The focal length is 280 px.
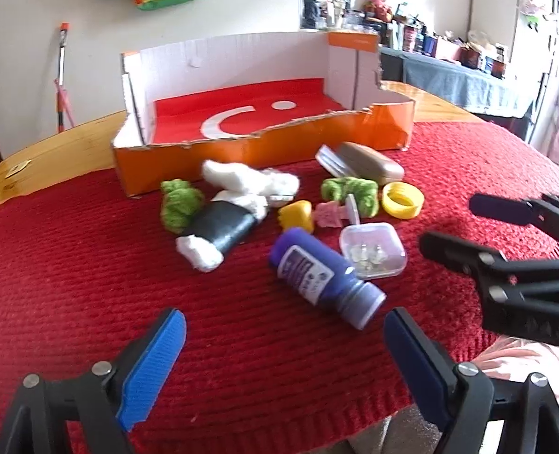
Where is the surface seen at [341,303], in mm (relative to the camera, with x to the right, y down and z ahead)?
(28, 35, 122)

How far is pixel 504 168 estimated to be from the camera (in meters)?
0.262

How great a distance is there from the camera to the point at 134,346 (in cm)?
8.1

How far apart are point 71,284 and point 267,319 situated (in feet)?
0.433

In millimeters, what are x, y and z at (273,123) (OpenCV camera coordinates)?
(-8, -125, 323)

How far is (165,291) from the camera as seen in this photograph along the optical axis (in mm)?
145

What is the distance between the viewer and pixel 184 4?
3.090 ft

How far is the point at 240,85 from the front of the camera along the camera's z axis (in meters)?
0.371

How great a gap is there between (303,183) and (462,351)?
164mm

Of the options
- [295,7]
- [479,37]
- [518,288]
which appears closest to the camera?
[518,288]

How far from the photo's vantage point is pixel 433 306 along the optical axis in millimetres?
133

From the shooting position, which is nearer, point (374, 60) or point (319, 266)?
point (319, 266)

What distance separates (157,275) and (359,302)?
0.113 metres

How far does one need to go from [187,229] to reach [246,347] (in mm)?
77

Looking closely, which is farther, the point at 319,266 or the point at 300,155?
the point at 300,155

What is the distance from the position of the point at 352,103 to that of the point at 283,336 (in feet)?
1.083

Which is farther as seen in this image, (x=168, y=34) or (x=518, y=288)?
(x=168, y=34)

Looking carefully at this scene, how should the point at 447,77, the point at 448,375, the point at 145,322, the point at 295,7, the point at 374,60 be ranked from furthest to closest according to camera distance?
the point at 295,7
the point at 447,77
the point at 374,60
the point at 145,322
the point at 448,375

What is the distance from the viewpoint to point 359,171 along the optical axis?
200 mm

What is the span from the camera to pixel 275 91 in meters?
0.391

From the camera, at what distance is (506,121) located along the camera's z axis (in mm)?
1162

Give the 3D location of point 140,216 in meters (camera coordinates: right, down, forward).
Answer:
(-0.105, -0.008, 0.195)

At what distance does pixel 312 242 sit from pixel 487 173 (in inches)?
9.87
